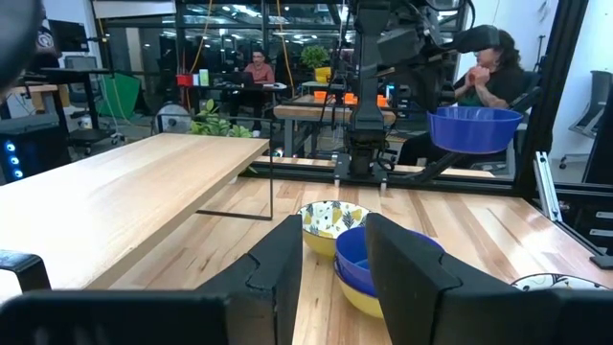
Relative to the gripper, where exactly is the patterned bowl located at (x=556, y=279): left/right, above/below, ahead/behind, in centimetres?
Right 23.0 centimeters, then down 14.0 centimeters, then forward 14.9 centimeters.
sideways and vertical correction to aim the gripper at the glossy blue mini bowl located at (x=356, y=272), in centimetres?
Right 3.7 centimeters, then down 13.9 centimeters.
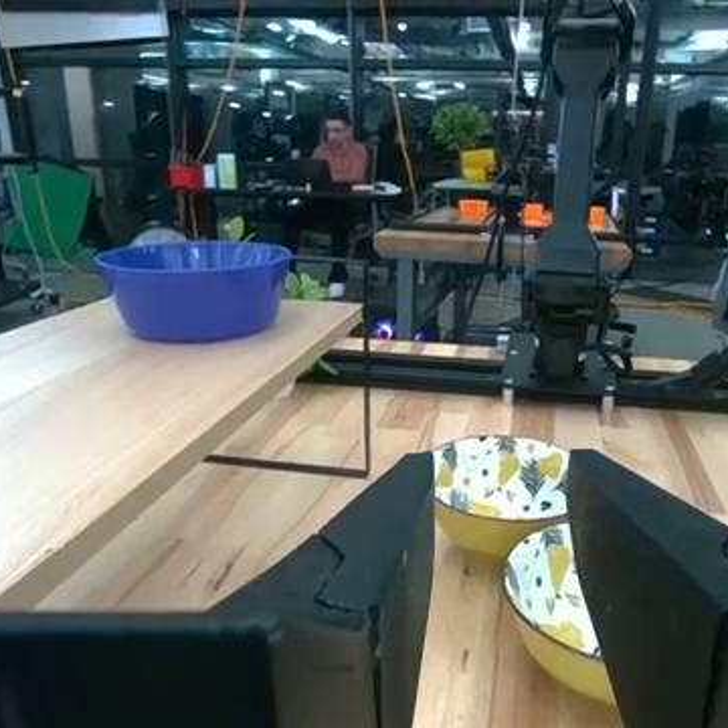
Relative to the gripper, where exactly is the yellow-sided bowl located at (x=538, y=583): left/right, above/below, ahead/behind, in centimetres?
Right 4.1 centimeters, then down 18.5 centimeters, then forward 21.2 centimeters.
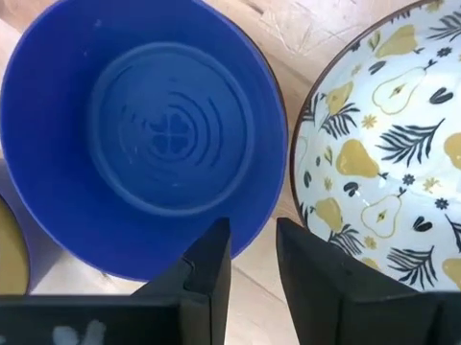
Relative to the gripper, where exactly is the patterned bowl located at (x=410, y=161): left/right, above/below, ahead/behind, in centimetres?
Right 8.5 centimeters, then up 0.6 centimeters, then forward 5.6 centimeters.
